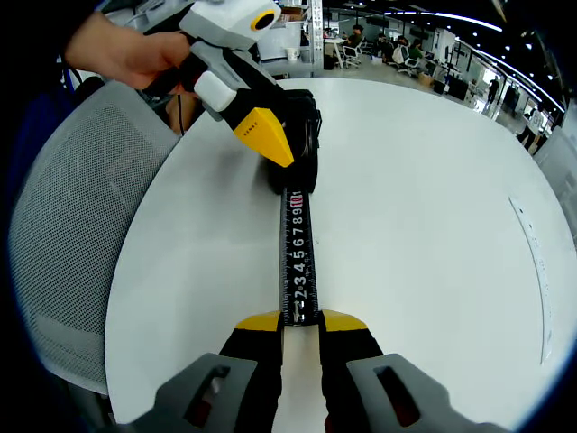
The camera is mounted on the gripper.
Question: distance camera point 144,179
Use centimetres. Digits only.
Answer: 23.6

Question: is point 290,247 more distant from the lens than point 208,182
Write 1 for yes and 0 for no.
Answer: 0

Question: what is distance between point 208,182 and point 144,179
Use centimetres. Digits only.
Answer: 14.9

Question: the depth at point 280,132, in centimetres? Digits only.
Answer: 13.1

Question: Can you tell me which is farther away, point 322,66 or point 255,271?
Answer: point 322,66

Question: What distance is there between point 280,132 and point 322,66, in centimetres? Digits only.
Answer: 91.7

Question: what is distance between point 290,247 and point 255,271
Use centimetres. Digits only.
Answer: 3.6

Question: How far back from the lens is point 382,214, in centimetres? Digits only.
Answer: 16.6

